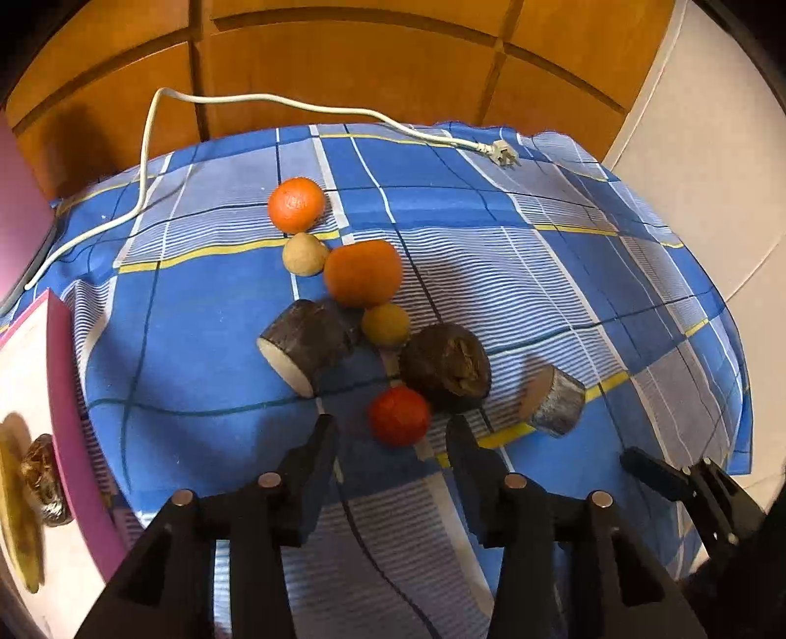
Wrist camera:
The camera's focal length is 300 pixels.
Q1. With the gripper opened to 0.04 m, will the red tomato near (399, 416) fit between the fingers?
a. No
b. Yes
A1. b

